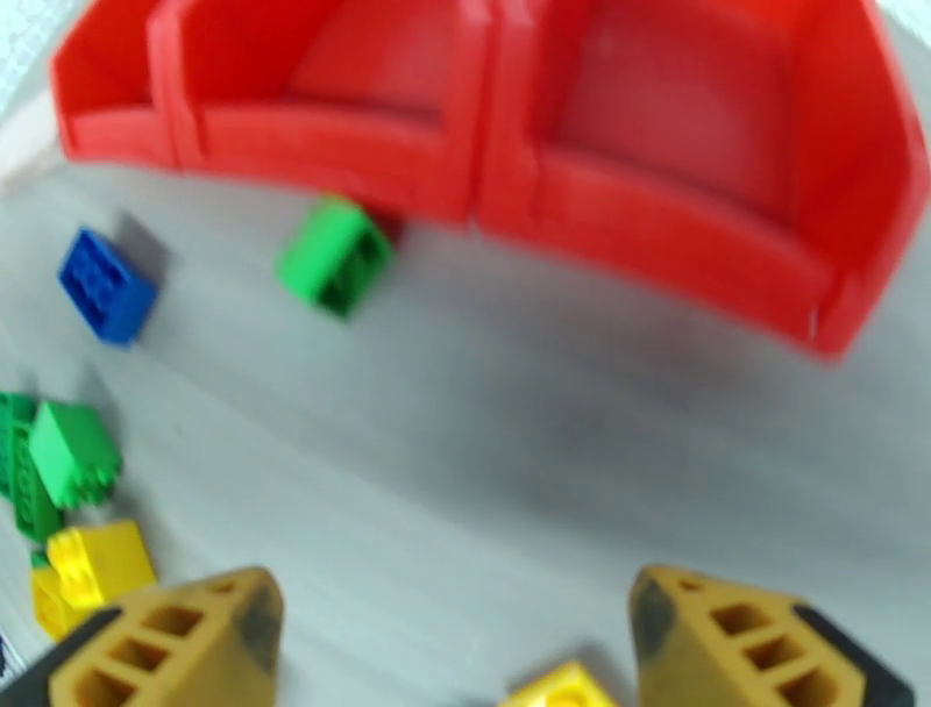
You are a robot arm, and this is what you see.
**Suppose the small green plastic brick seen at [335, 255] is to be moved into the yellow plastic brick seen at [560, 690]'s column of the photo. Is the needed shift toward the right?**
Yes.

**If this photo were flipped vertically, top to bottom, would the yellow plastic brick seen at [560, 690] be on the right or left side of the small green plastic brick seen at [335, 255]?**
Right.

